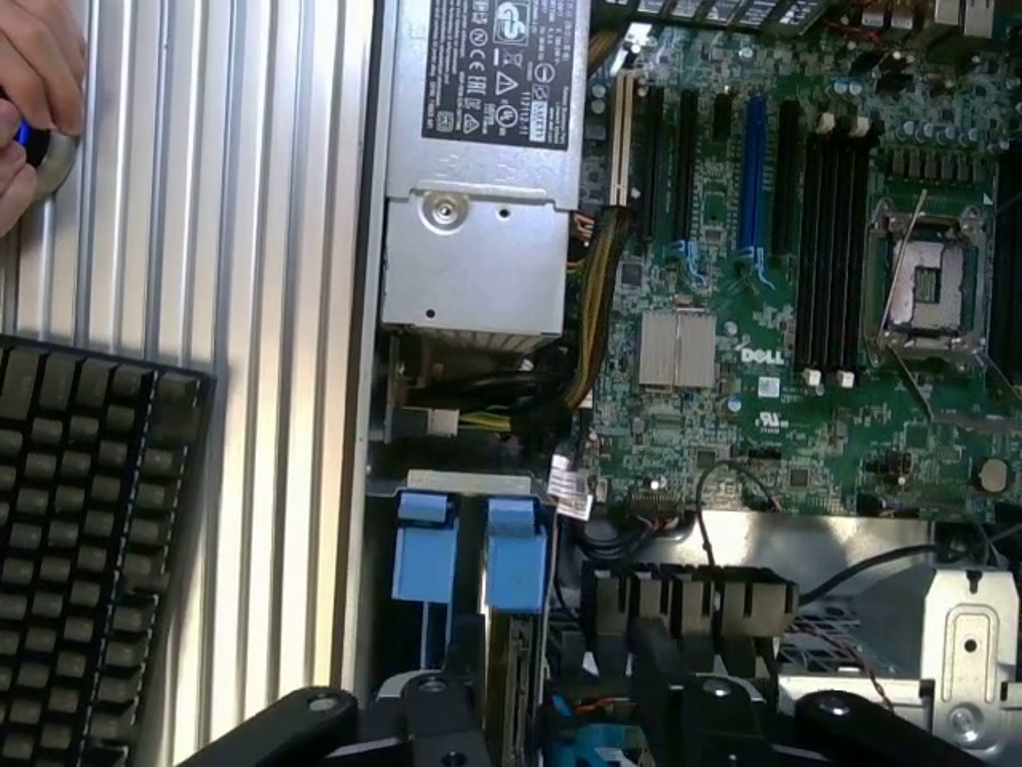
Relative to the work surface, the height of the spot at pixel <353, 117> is 0.0 cm.
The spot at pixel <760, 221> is 1.9 cm above the work surface.
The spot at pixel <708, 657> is 9.4 cm above the work surface.
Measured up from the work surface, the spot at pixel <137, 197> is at 0.0 cm.
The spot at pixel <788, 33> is 1.8 cm above the work surface.
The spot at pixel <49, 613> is 4.0 cm above the work surface.
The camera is 37.8 cm above the work surface.
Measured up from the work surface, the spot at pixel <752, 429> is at 1.8 cm.
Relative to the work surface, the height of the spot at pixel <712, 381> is 2.6 cm.
